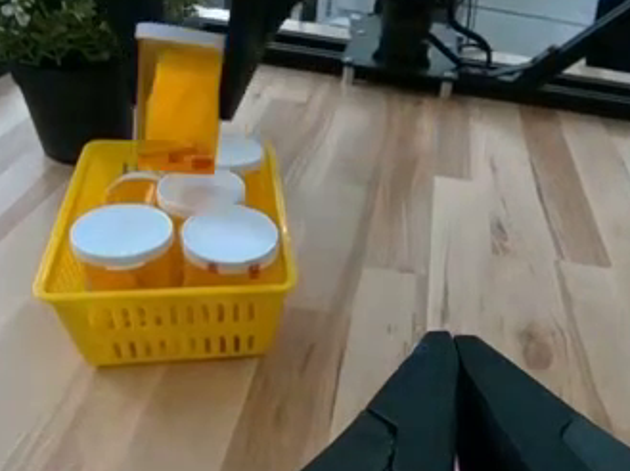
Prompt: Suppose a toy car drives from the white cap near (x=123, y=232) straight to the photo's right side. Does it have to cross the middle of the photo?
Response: Yes

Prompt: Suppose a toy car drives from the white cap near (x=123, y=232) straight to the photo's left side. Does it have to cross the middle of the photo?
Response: No

